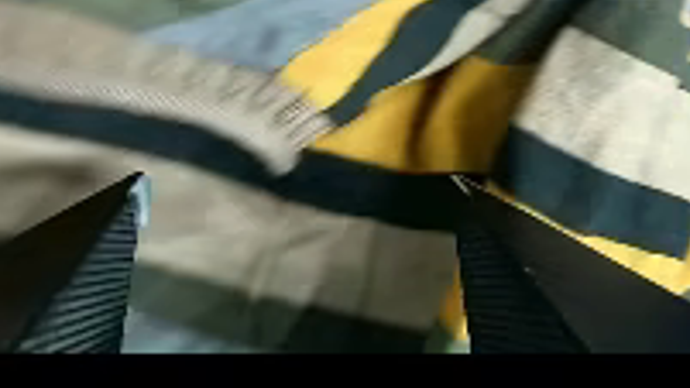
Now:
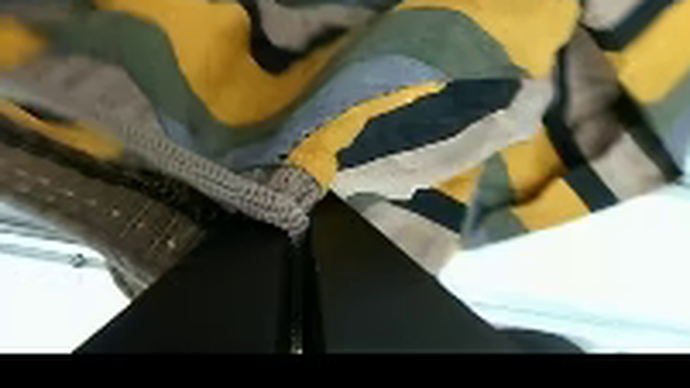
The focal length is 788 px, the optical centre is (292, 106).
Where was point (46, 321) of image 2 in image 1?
out of view
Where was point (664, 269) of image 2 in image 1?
out of view
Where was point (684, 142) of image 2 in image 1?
out of view
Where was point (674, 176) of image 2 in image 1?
out of view
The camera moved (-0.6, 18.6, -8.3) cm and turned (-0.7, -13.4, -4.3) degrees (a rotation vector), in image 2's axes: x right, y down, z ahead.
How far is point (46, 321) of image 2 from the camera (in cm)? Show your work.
Match in image 1: out of view, so can't triangulate
Estimated depth ≈ 41.7 cm
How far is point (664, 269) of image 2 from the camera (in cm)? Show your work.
Match in image 1: out of view, so can't triangulate
Estimated depth ≈ 40.6 cm
